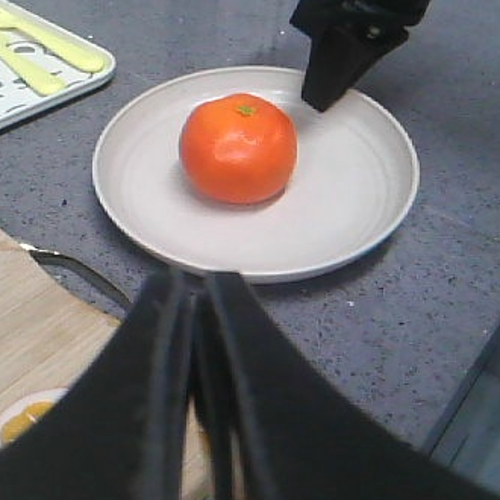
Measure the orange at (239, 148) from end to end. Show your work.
Actual size ~ 7.1 cm
Edges: (179, 148), (296, 148)
Size in pixels = 296 - 179 = 117 px
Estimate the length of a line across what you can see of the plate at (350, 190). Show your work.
Actual size ~ 19.9 cm
Edges: (93, 175), (418, 175)
Size in pixels = 418 - 93 = 325 px
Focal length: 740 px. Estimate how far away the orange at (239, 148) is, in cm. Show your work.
Distance from the camera = focal length * actual size / size in pixels = 740 * 7.1 / 117 = 44.9 cm
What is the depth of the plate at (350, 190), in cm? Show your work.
Distance from the camera = focal length * actual size / size in pixels = 740 * 19.9 / 325 = 45.3 cm
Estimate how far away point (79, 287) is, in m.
0.402
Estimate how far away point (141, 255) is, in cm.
42.9
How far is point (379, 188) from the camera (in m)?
0.471
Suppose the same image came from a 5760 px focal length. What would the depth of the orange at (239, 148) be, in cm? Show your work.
Distance from the camera = focal length * actual size / size in pixels = 5760 * 7.1 / 117 = 349.5 cm
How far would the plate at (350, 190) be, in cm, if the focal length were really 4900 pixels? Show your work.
Distance from the camera = focal length * actual size / size in pixels = 4900 * 19.9 / 325 = 300.0 cm
